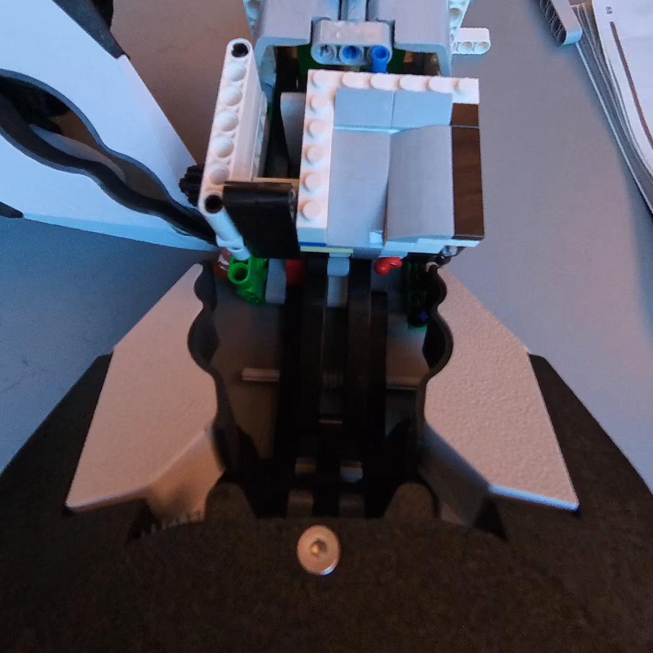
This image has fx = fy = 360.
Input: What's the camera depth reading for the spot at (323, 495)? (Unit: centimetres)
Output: It's 12.2 centimetres away.
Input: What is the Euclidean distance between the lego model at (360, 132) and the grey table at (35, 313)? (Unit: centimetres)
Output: Straight line: 15.2 centimetres.
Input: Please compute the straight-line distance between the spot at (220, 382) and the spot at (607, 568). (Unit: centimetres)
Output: I'd say 7.3 centimetres.
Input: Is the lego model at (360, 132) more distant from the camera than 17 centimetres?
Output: no
